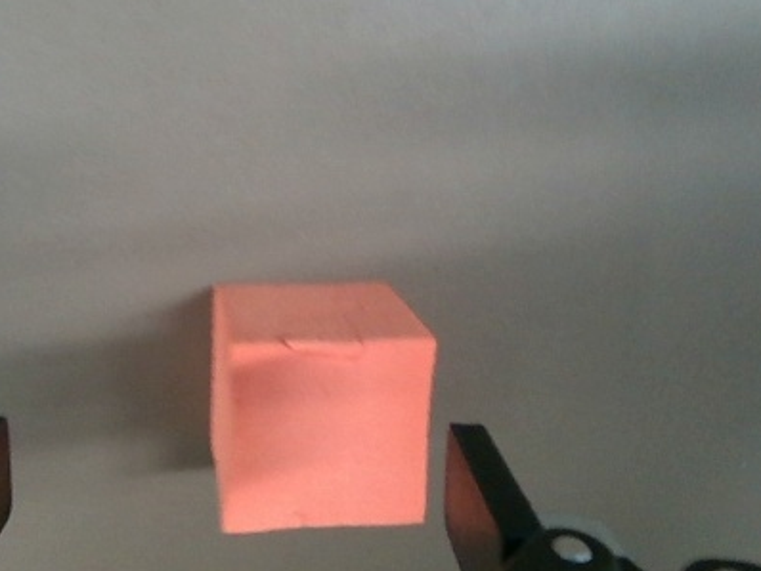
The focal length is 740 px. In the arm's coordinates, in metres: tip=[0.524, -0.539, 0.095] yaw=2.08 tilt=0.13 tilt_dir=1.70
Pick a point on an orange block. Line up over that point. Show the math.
Orange block: pixel (320, 403)
Spot straight below the gripper: (216, 363)
Error right in the picture ~ 0.028 m
Error up in the picture ~ -0.007 m
Picture right, in the arm's axes = (cos(yaw), sin(yaw)) = (cos(2.08), sin(2.08)) = (-0.487, 0.873)
Picture up, in the arm's axes = (-sin(yaw), cos(yaw)) = (-0.873, -0.487)
Move = error right * picture right + error up * picture up = 0.028 * (-0.487, 0.873) + (-0.007) * (-0.873, -0.487) = (-0.008, 0.028) m
New position = tip + move = (0.524, -0.539) + (-0.008, 0.028) = (0.516, -0.511) m
Distance to move = sqrt((-0.008)**2 + 0.028**2) = 0.029 m
Lined up before the move (within 0.02 m)? 0.029 >= 0.02, so no
